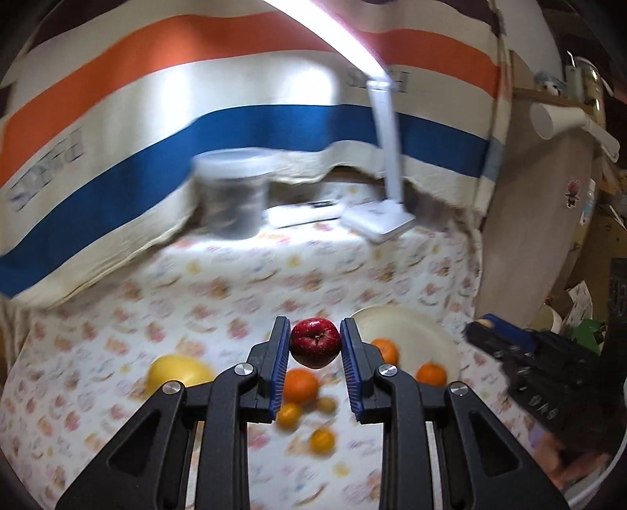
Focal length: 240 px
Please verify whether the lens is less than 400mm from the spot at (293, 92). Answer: Yes.
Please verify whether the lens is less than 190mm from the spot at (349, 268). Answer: No.
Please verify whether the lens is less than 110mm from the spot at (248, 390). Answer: Yes.
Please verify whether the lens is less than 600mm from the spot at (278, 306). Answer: Yes.
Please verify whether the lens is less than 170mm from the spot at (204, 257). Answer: No.
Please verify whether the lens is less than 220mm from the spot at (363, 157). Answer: No.
